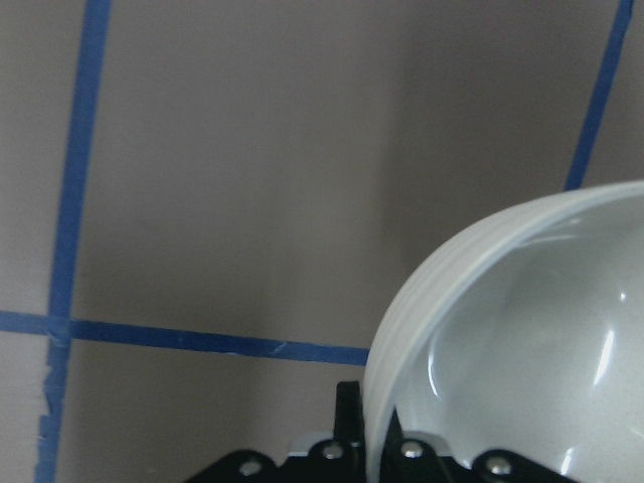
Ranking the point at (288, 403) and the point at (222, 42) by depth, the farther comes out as the point at (288, 403).
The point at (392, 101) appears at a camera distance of 0.226 metres.
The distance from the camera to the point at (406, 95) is 0.226 metres.
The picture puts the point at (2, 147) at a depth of 0.201 metres.
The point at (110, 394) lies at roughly 0.231 metres from the camera.
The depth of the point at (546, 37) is 0.232 metres.
